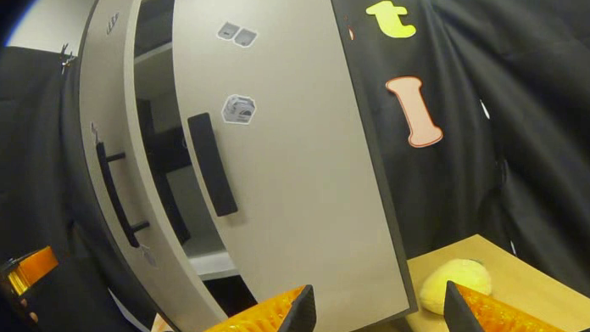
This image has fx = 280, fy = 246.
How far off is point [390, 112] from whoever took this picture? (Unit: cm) 88.6 cm
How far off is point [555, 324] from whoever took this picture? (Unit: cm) 25.2 cm
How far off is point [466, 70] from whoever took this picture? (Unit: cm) 90.6 cm
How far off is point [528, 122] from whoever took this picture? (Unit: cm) 65.6 cm
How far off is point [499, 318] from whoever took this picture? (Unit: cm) 7.2 cm
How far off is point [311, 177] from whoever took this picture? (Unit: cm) 36.2 cm
